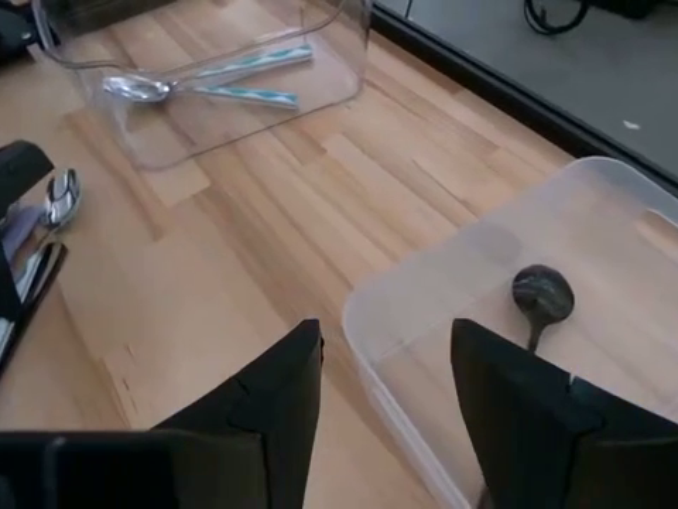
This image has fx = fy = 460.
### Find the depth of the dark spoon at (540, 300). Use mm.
292 mm from the camera.

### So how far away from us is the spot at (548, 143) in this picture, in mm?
Approximately 397 mm.

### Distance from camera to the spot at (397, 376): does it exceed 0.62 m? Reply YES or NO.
NO

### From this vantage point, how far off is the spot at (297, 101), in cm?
It's 43.9 cm away.

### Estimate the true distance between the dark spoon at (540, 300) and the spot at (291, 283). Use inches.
Looks like 6.6 in.

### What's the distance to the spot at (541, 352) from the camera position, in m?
Somewhere near 0.286 m.

